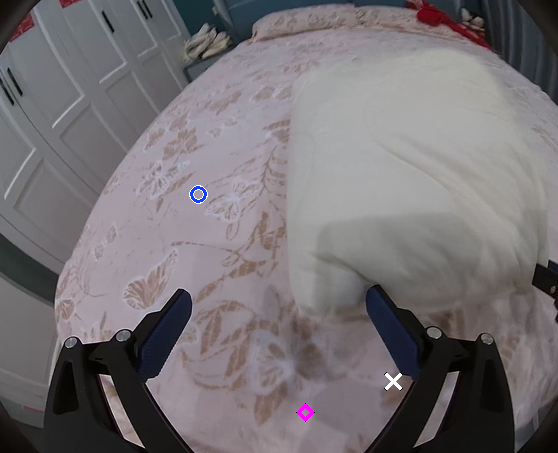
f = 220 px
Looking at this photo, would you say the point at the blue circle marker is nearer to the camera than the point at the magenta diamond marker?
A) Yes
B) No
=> B) No
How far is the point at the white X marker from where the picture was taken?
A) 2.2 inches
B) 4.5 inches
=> B) 4.5 inches
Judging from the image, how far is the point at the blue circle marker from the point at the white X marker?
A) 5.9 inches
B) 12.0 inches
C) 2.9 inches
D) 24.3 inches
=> B) 12.0 inches
